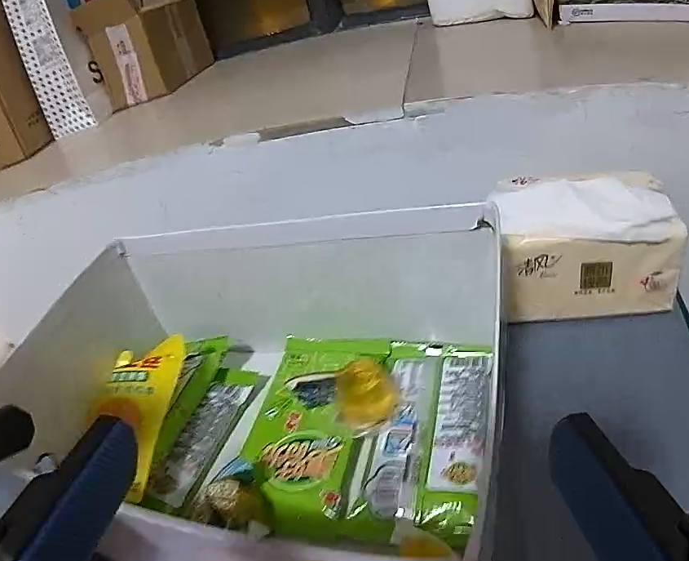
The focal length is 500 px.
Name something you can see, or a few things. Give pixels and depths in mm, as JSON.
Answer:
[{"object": "tissue pack", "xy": [593, 255], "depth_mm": 305}, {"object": "blue-grey table", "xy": [593, 381], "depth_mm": 300}]

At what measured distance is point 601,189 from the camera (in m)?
0.29

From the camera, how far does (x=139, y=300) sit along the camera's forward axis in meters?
0.39

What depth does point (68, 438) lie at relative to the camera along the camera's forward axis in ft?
1.00

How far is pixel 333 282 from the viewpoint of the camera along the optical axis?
33.6 cm

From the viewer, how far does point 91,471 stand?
0.278 feet

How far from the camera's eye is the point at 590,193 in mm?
297

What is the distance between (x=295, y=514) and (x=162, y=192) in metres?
0.38

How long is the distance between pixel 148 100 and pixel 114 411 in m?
0.66

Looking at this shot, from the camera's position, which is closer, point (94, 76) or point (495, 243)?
point (495, 243)

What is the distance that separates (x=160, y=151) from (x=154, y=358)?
0.863 feet

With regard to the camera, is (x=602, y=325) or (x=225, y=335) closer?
(x=602, y=325)

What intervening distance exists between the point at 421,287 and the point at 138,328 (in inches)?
9.13

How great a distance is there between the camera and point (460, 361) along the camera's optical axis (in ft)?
1.06

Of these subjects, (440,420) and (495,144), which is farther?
(495,144)

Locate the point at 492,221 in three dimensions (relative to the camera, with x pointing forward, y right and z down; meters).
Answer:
(0.277, 0.085, -0.033)

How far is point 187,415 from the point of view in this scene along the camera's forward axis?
0.32m

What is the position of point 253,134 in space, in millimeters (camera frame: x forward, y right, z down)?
(468, -88, -142)
